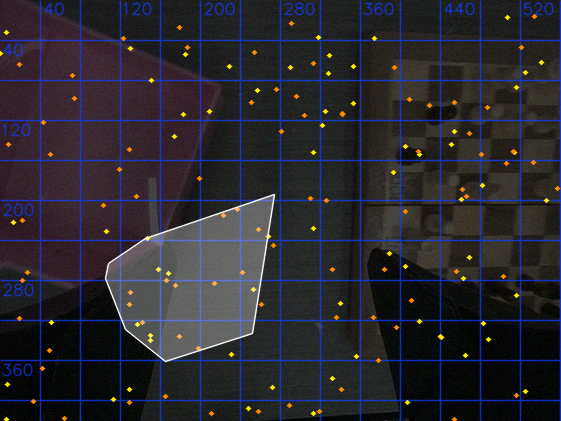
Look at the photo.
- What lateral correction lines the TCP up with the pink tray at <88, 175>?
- Left 6.3 inches.
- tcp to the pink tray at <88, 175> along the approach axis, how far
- 5.1 inches.
